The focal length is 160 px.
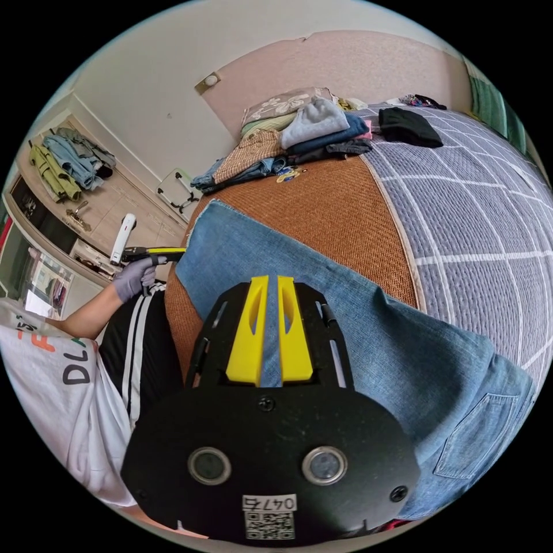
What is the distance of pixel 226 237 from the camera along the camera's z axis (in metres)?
0.381

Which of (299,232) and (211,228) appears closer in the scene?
(299,232)

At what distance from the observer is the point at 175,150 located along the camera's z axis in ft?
3.037

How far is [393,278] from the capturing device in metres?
0.193

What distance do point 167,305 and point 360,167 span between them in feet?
2.045

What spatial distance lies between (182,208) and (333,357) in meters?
1.850

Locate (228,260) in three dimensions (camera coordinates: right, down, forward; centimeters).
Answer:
(-10.6, -4.7, 34.4)

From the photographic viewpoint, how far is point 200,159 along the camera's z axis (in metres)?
1.022

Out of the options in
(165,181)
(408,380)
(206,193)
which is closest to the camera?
(408,380)

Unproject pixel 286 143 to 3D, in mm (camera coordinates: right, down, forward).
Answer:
(26, -384, 357)

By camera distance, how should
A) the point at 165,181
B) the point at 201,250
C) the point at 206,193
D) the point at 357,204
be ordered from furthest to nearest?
the point at 165,181 > the point at 206,193 > the point at 201,250 > the point at 357,204

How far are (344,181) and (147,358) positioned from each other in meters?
0.585

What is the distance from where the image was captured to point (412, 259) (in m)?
0.185

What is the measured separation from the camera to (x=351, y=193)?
0.279 metres

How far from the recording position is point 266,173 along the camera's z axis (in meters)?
0.428

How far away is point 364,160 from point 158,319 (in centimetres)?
67.0

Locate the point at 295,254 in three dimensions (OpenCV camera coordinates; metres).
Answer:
(0.031, -0.045, 0.271)

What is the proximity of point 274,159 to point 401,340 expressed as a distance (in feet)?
1.779

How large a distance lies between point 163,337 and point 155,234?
4.275ft

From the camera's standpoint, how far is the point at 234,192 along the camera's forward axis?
488mm

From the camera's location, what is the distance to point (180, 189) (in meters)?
1.229

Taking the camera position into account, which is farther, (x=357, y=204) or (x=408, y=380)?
(x=357, y=204)

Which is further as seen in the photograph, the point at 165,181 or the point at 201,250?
the point at 165,181
